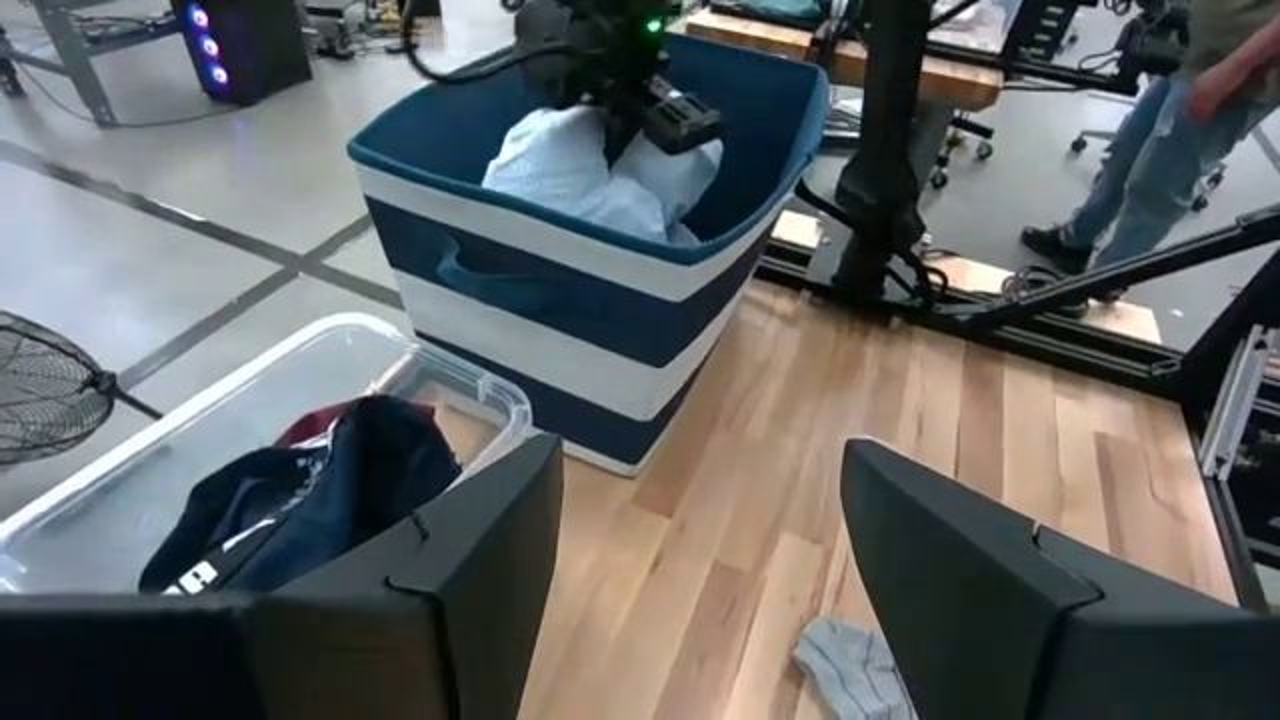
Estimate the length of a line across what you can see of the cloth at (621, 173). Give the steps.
True span ≈ 15.6 cm
Edges: (504, 141), (700, 195)
Apparent span = √((700 - 504)² + (195 - 141)²) = 203 px
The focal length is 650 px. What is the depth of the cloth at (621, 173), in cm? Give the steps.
Distance from the camera = focal length · true span / apparent span = 650 · 15.6 / 203 = 50.0 cm
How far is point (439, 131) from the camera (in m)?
0.54
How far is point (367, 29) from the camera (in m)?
3.92
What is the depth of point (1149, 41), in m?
1.34
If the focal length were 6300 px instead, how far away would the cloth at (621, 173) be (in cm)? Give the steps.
Distance from the camera = focal length · true span / apparent span = 6300 · 15.6 / 203 = 484.1 cm
